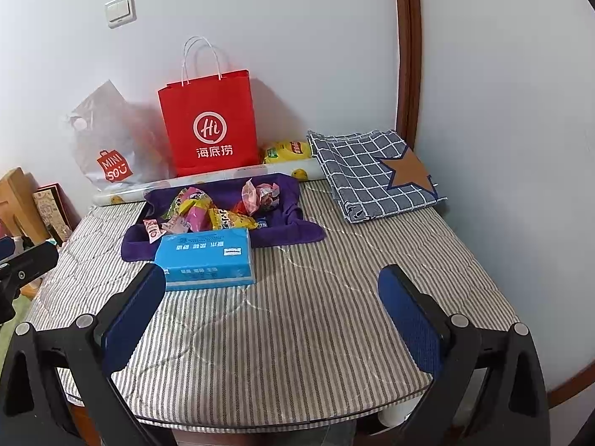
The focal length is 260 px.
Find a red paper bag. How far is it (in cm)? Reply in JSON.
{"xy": [209, 127], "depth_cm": 61.4}
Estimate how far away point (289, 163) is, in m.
0.648
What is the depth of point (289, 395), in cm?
23.7
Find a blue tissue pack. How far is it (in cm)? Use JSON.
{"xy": [207, 258], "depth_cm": 36.9}
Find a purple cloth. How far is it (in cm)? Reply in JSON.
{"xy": [301, 233], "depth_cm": 46.4}
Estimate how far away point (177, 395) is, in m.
0.232
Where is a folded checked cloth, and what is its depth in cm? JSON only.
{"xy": [373, 174], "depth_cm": 58.6}
